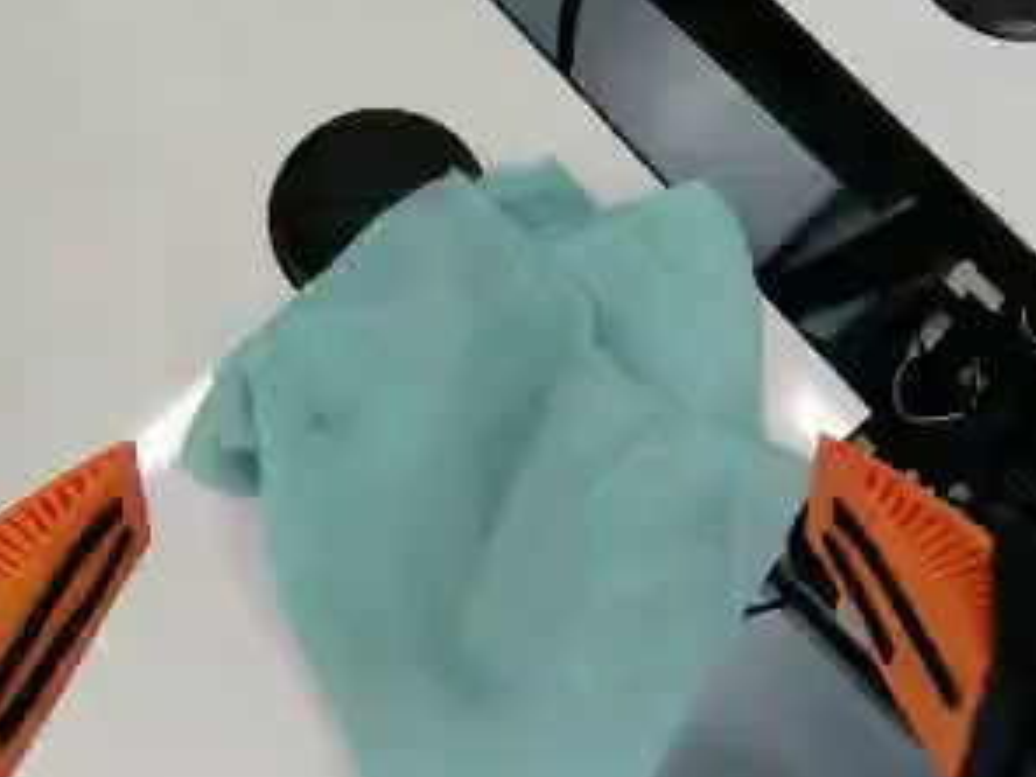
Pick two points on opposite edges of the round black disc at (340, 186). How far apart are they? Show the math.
Physical span: about 8.1 cm
Opposite edges: (268, 233), (439, 123)
Apparent span = sqrt((439 - 268)^2 + (233 - 123)^2) = 203 px
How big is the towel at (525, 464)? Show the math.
Physical span: about 20.4 cm
Opposite edges: (388, 210), (674, 740)
Apparent span = sqrt((674 - 388)^2 + (740 - 210)^2) = 602 px
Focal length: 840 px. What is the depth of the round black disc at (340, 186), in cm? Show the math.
Depth = focal length * physical span / apparent span = 840 * 8.1 / 203 = 33.5 cm
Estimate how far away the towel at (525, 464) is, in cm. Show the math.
Depth = focal length * physical span / apparent span = 840 * 20.4 / 602 = 28.5 cm
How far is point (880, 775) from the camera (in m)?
1.006
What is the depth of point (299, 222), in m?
0.330
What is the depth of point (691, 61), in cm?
37.7
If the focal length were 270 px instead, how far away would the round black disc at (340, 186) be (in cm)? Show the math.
Depth = focal length * physical span / apparent span = 270 * 8.1 / 203 = 10.8 cm
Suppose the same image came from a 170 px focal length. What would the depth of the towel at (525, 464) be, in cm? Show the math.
Depth = focal length * physical span / apparent span = 170 * 20.4 / 602 = 5.8 cm
